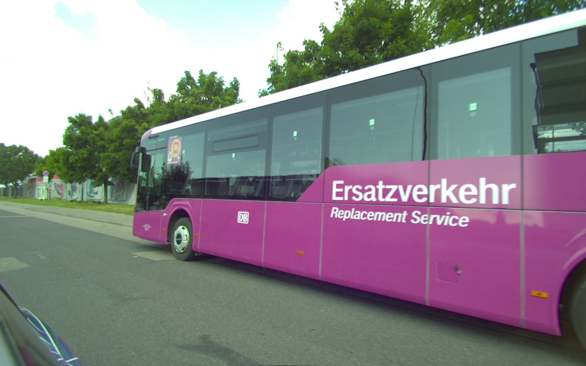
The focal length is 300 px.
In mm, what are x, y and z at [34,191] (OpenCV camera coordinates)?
(-50607, 1801, 60648)

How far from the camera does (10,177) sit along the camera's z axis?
2322 inches

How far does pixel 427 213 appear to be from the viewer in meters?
3.41

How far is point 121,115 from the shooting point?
24.2 m

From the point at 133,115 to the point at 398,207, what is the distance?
23.9 meters

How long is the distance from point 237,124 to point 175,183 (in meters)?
2.80

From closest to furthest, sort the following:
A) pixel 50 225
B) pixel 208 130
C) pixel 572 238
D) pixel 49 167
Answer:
pixel 572 238 < pixel 208 130 < pixel 50 225 < pixel 49 167

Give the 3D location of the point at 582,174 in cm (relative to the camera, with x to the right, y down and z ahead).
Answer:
(257, -6, 266)

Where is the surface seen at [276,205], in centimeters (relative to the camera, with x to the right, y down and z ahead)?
(-19, 37, 495)

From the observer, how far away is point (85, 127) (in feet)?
94.9

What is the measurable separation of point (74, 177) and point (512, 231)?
33.9 metres

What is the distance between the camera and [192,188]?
698 cm

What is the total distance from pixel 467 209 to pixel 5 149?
76118 millimetres

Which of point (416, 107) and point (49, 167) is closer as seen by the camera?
point (416, 107)

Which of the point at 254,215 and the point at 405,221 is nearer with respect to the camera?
the point at 405,221

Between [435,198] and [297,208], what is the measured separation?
6.56ft

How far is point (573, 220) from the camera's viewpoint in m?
2.65

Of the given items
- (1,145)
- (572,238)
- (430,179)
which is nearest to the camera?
(572,238)

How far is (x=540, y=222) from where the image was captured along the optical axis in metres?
2.81

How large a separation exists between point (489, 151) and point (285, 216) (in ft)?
9.20

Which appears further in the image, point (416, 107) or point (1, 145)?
point (1, 145)

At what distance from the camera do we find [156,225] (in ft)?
24.3

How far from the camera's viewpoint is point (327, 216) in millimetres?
4316
